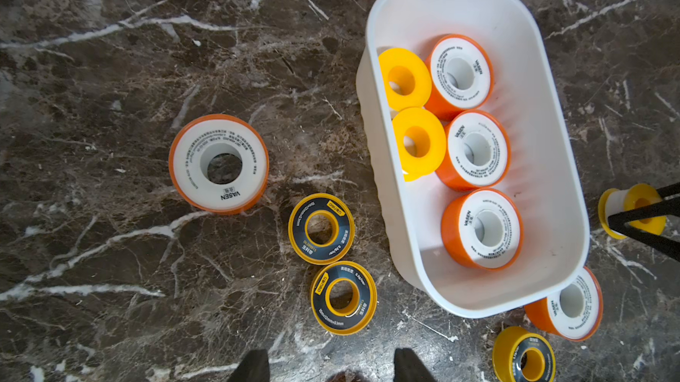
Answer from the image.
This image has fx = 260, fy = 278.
Judged from the camera's view, is the sentence 'the yellow spool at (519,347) is not on the gripper's right' true or false?
=> false
In photo terms, if a rope tied to the yellow spool is pulled rightwards, does the yellow spool move toward the centre or away from the centre?
=> away from the centre
